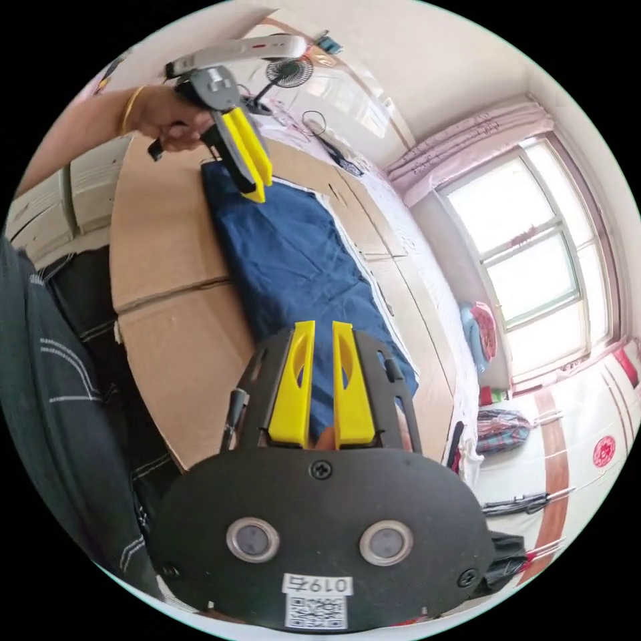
Between the spot at (367,199) and the spot at (396,227), the one closer to the camera is the spot at (367,199).
For the spot at (290,175) versus the spot at (211,335), closer to the camera is the spot at (211,335).
Of the pair the spot at (331,191) and the spot at (264,204), the one farther out is the spot at (331,191).
